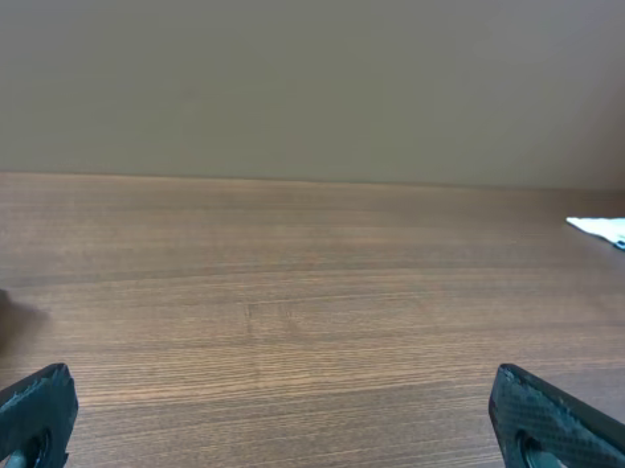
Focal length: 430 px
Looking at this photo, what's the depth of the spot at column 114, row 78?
51.0 centimeters
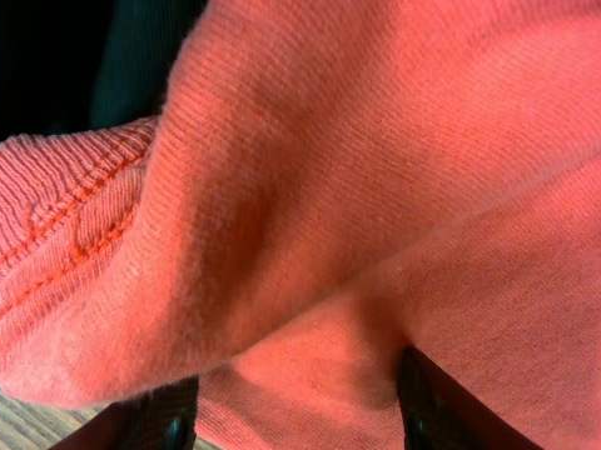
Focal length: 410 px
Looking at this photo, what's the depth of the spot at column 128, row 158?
7.2 centimeters
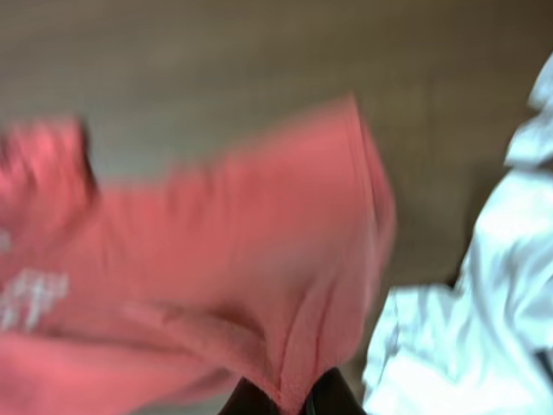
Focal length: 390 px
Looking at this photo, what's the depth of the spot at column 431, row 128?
43.6 centimeters
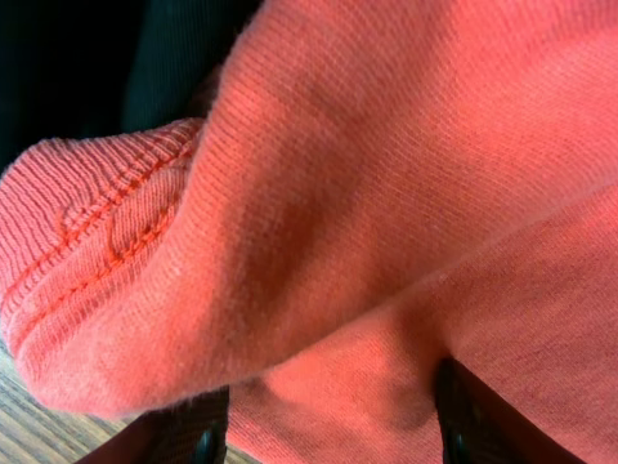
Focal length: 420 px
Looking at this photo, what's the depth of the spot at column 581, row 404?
9.3 centimeters
